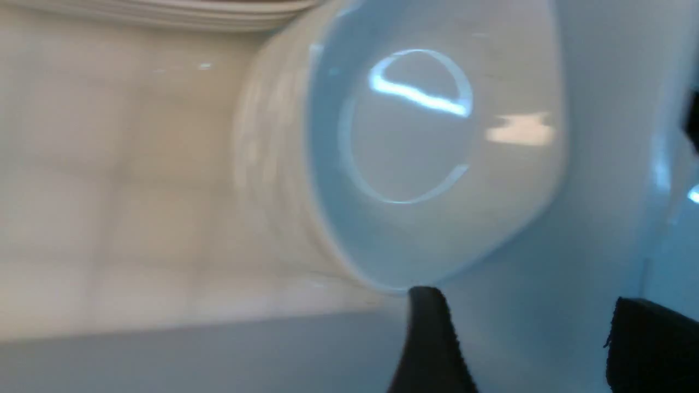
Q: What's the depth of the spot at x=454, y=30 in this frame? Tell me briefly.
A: Roughly 209 mm.
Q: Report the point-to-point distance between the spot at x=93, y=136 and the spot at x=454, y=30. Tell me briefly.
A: They're about 168 mm apart.
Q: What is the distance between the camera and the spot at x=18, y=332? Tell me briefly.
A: 218 mm.
